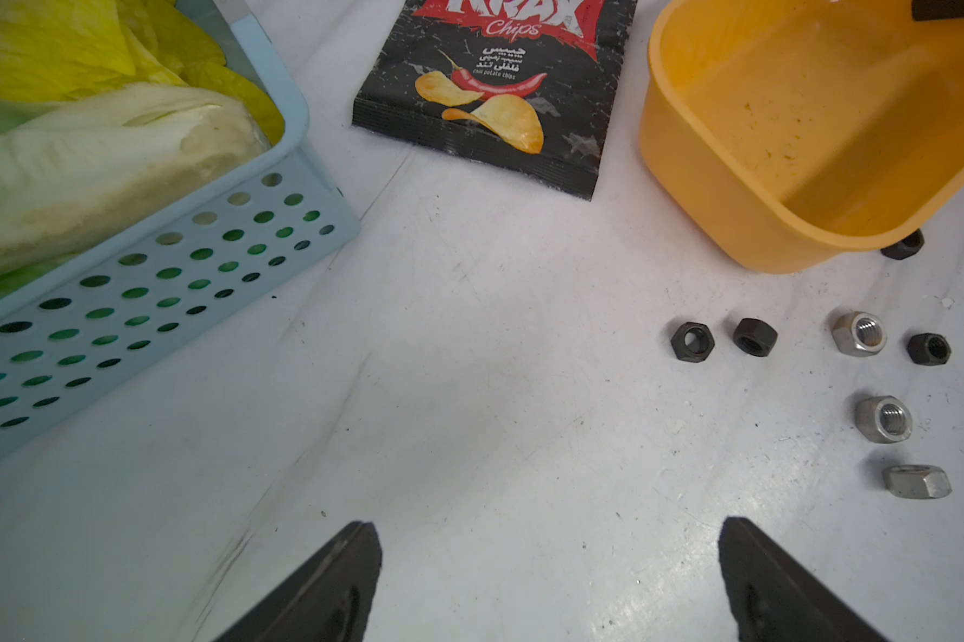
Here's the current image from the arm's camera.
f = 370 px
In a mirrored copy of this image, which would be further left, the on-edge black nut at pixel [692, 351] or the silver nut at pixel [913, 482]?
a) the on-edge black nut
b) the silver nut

b)

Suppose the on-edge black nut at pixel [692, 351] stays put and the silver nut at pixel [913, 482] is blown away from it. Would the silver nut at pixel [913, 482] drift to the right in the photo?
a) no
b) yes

b)

